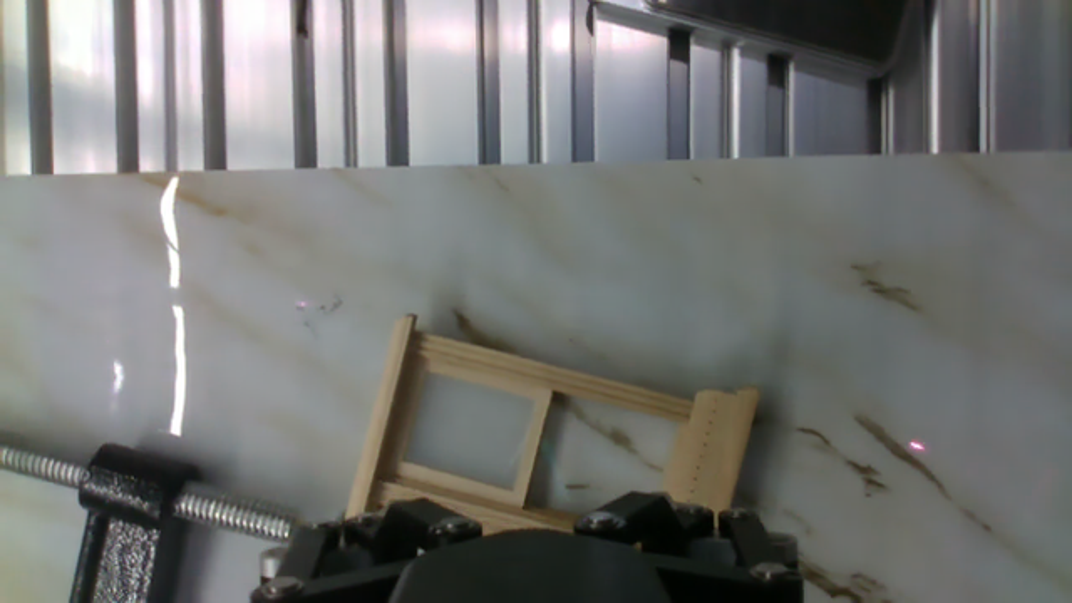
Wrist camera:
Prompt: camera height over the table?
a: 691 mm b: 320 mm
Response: b

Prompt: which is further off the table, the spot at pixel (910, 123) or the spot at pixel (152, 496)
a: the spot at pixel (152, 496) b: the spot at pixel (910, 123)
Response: a

